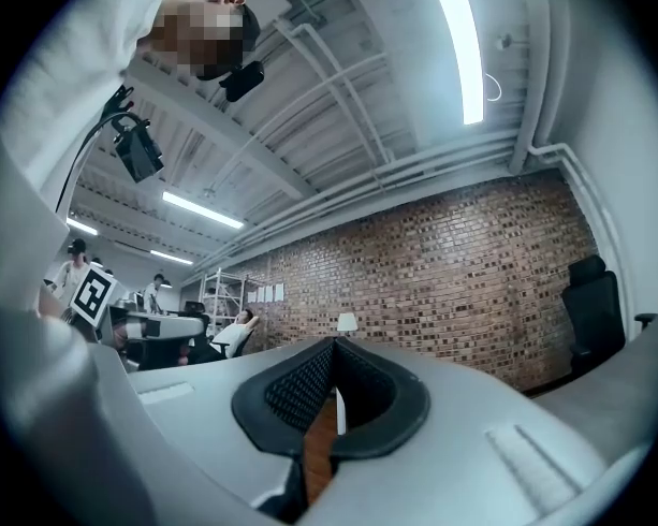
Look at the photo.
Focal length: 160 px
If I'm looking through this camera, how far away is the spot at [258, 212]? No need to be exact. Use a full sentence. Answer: The z-distance from the camera to the spot at [258, 212] is 2.9 meters.
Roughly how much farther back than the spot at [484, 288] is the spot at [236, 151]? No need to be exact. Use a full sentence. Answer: Measured from the camera, the spot at [236, 151] sits behind the spot at [484, 288] by 0.3 meters.
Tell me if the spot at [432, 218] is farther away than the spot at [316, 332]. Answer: nope
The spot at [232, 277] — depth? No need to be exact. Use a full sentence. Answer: In this image, the depth of the spot at [232, 277] is roughly 3.2 meters.
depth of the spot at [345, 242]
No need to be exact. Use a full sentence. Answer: The photo places the spot at [345, 242] at a depth of 2.2 meters.
